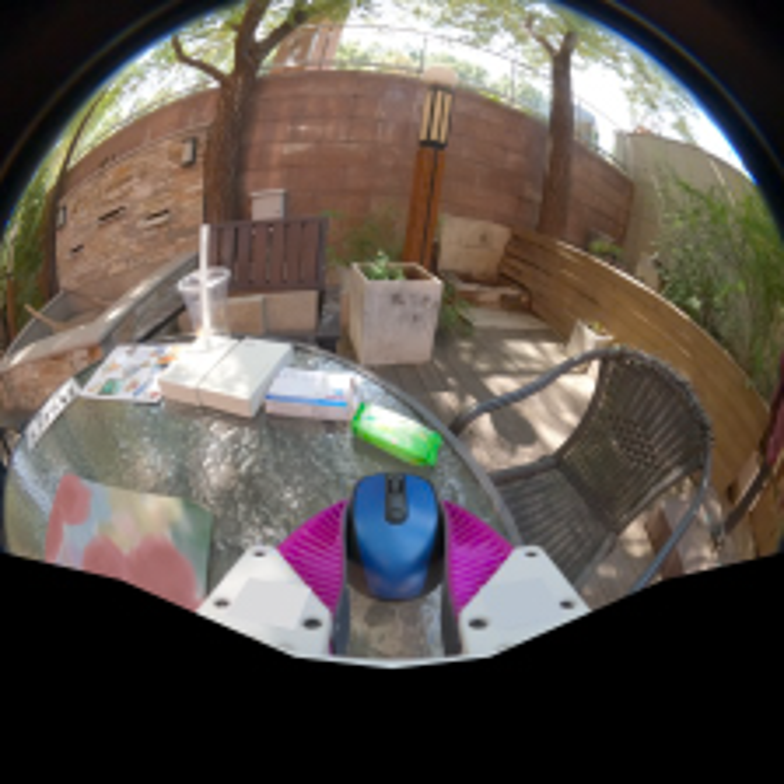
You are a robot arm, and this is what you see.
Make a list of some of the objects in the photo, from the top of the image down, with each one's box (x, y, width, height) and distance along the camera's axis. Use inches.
wooden bench: [210, 217, 130, 137]; 36.7 in
white square planter: [350, 262, 91, 102]; 62.5 in
clear plastic cup: [178, 266, 53, 70]; 14.8 in
white square planter: [567, 318, 45, 53]; 77.6 in
white box: [158, 336, 80, 70]; 12.4 in
white box: [200, 340, 94, 76]; 12.6 in
gray wicker chair: [452, 346, 258, 246]; 21.6 in
white box: [266, 368, 91, 52]; 12.9 in
green plastic package: [354, 402, 87, 64]; 12.0 in

